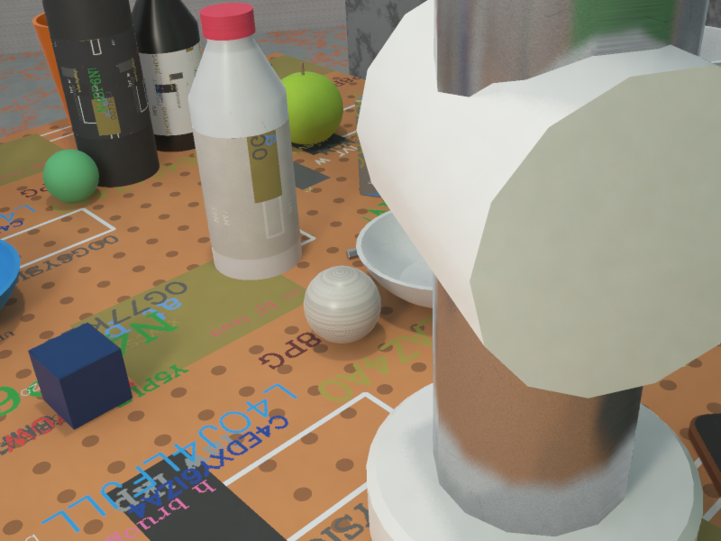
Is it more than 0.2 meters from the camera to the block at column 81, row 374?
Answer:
Yes.
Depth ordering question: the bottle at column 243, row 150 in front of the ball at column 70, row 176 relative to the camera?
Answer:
Yes.
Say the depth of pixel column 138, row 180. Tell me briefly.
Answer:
I'd say 0.669 meters.
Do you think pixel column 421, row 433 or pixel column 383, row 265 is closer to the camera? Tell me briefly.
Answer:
It's pixel column 421, row 433.
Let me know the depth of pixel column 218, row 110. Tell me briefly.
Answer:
0.481 meters from the camera.
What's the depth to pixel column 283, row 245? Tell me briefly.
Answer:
0.535 meters or so.
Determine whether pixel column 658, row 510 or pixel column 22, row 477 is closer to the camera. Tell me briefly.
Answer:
Pixel column 658, row 510 is in front.
